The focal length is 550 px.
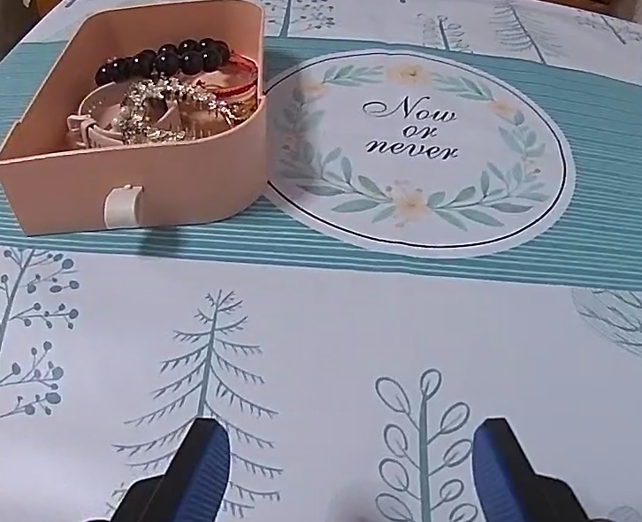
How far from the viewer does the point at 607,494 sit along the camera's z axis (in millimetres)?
177

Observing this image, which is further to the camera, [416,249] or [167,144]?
[416,249]

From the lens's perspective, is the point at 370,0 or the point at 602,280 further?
the point at 370,0

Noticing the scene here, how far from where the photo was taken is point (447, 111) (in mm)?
336

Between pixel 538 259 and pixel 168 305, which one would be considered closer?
pixel 168 305

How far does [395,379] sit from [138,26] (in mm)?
304

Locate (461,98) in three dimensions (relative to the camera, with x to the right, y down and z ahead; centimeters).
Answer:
(9.4, -11.1, 35.0)

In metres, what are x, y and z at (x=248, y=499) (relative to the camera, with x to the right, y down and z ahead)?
(-0.026, 0.084, 0.179)

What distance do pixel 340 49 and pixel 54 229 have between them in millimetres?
246

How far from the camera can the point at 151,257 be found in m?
0.251

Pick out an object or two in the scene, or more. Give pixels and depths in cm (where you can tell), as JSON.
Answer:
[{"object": "red band", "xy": [240, 74]}, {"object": "pink jewelry box", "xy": [156, 185], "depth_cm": 24.4}, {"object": "black bead bracelet", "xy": [169, 61]}]

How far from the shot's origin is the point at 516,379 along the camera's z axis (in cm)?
21.2

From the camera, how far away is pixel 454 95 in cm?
35.1

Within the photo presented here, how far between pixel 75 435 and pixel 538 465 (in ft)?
0.594

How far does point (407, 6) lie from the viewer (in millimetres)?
452

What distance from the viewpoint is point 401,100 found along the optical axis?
0.343m

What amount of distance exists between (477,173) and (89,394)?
23.0 cm

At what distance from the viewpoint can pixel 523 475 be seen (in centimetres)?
9.4
